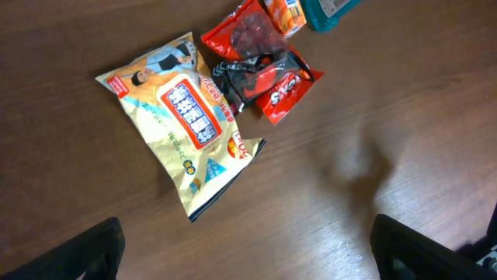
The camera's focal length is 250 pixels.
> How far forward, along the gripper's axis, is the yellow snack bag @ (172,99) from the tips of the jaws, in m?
approximately 0.238 m
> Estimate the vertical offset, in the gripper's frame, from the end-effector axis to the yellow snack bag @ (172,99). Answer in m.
0.022 m down
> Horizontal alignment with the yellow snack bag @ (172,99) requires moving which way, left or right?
left
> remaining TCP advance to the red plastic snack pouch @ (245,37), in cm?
approximately 30.4 cm
